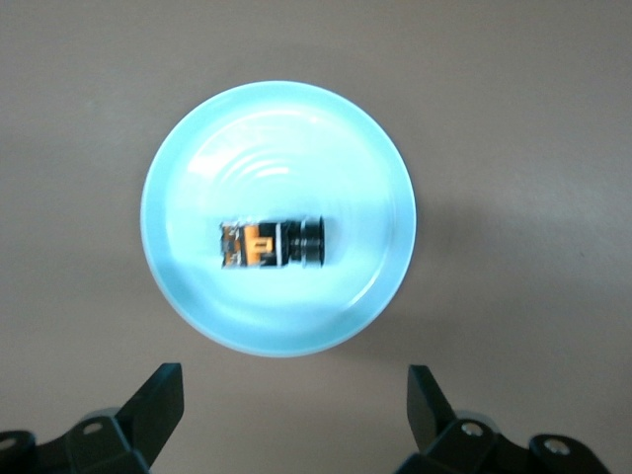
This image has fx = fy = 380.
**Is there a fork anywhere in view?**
No, there's no fork in view.

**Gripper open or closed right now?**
The gripper is open.

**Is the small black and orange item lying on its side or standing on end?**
It's lying on its side.

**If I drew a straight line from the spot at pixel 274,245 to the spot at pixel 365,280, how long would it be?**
Approximately 73 millimetres.

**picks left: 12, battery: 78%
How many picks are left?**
12 picks

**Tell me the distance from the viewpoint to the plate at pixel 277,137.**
Approximately 261 millimetres.

